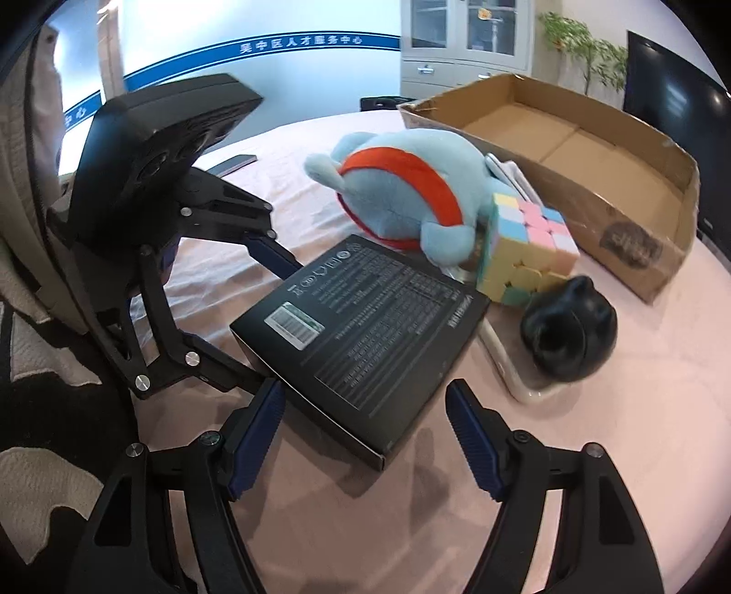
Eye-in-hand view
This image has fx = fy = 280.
What depth does the camera see the spot at pixel <331, 82> at in centimetres? Digits only.
=> 121.2
Depth reading at the spot at pixel <202, 414> in centimetres? Digits only.
=> 14.9
Does the spot at pixel <290, 401> sit beyond the 32 cm mark from the camera? Answer yes or no.
=> No.
i need the depth for the spot at pixel <555, 271>
(in centimetres) Digits only.
=> 14.5
Going by depth from the camera, is the spot at pixel <188, 437> the nearer one relative to the spot at pixel <339, 152>? Answer yes or no.
=> Yes.
The spot at pixel <339, 152> to the spot at pixel <202, 414>, how far in centimetres? Digits only.
=> 23.7
Estimate how far from the lens the spot at pixel <295, 173> is. (in centimetres) Digits only.
=> 39.8
